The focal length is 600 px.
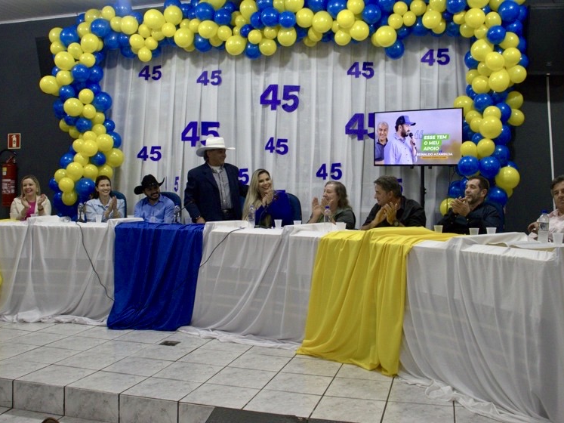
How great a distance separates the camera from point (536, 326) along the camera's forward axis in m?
2.37

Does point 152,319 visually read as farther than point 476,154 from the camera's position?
No

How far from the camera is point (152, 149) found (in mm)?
6445

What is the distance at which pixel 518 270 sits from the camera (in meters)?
2.46

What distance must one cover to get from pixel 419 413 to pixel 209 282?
178 cm

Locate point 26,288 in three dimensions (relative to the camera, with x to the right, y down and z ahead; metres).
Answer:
(-1.87, 0.56, 4.37)

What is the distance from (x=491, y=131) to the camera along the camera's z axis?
4705 mm

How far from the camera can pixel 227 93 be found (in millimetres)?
6207

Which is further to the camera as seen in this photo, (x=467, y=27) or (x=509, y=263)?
(x=467, y=27)

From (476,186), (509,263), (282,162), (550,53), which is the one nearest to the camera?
(509,263)

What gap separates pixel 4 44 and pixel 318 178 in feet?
14.5

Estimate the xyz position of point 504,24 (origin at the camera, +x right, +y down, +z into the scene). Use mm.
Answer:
(1809, -1518, 4812)

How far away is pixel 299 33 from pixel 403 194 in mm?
1793

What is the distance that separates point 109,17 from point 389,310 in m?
4.57

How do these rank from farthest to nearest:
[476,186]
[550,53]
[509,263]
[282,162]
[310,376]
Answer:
1. [282,162]
2. [550,53]
3. [476,186]
4. [310,376]
5. [509,263]

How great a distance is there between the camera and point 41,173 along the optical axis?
723 cm

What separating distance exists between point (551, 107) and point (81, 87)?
15.1 ft

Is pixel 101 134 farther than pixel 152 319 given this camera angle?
Yes

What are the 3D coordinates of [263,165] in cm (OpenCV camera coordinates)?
(-18, -46, 604)

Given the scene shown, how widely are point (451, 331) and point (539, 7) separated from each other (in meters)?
3.21

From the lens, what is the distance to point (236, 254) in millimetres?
3830

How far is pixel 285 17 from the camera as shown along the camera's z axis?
5363 millimetres

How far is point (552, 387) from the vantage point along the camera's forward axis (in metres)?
2.33
